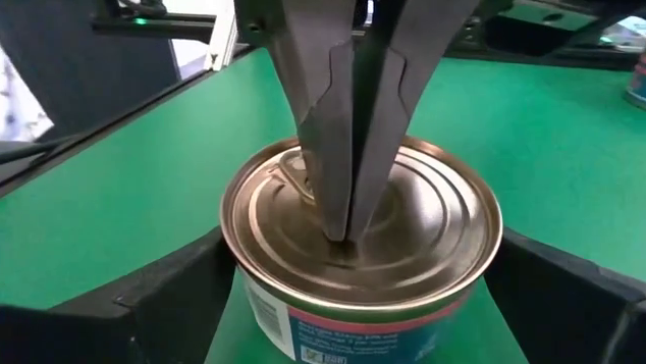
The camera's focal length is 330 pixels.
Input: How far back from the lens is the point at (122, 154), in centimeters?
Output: 20.0
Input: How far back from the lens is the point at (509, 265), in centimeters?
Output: 8.9
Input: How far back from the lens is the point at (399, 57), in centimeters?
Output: 7.9
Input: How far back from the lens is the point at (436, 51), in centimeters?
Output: 8.0
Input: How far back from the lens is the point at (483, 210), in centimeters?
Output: 9.6
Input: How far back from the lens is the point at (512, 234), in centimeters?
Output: 9.4
